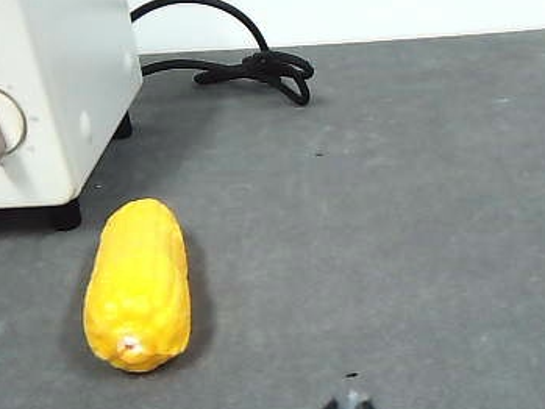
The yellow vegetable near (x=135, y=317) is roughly 4.3 centimeters across.
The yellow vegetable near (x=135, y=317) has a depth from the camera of 29.7 centimeters.
